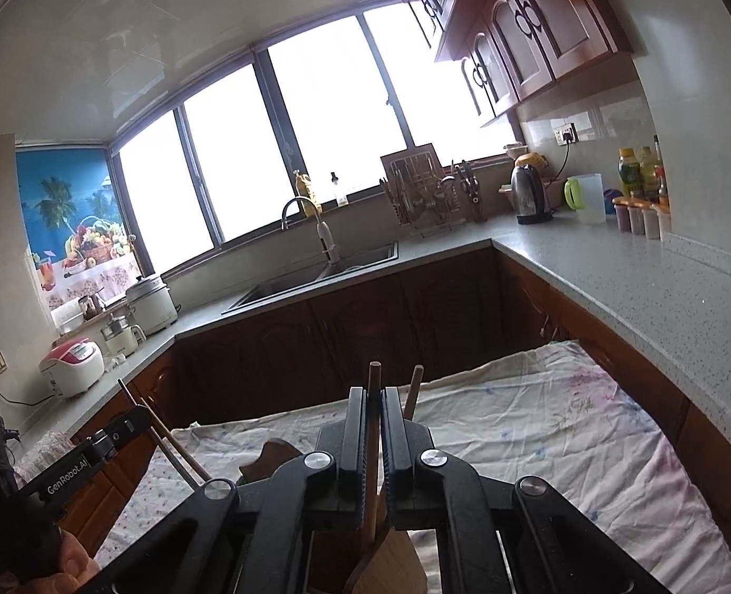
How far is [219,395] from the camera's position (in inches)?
54.88

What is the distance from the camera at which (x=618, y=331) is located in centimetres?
38.1

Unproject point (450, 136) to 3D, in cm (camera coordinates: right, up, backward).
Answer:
(47.9, 91.4, -164.3)

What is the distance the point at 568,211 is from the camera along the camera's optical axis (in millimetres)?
1125

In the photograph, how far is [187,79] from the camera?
1.57m

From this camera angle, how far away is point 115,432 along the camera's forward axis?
152 mm

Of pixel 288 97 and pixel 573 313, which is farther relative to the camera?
pixel 288 97

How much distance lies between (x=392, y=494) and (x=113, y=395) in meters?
1.30

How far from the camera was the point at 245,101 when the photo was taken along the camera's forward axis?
5.511 feet

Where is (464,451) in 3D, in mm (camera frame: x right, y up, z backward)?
(118, -182, -342)

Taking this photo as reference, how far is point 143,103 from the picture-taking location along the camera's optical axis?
1.57 meters

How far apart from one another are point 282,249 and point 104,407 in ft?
3.99

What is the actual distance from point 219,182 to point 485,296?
1725mm

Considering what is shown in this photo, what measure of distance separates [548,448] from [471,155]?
1719 millimetres

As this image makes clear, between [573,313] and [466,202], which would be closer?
[573,313]

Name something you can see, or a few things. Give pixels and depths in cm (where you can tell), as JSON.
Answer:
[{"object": "wooden chopstick", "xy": [373, 399], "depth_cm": 12.5}, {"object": "grey counter", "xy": [652, 288]}]

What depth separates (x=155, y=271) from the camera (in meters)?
2.04

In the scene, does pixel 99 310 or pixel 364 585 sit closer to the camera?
pixel 364 585
